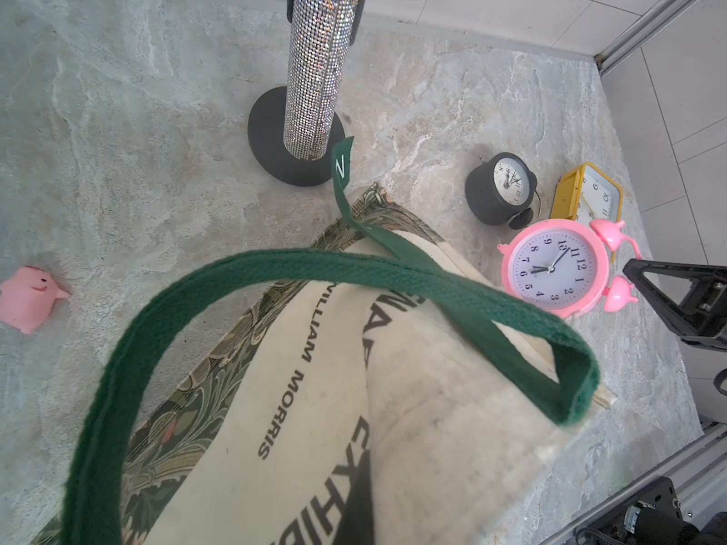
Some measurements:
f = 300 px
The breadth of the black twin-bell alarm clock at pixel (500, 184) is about ten centimetres.
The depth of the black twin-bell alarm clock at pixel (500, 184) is forty-three centimetres.
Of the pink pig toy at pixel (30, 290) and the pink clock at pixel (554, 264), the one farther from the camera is the pink clock.
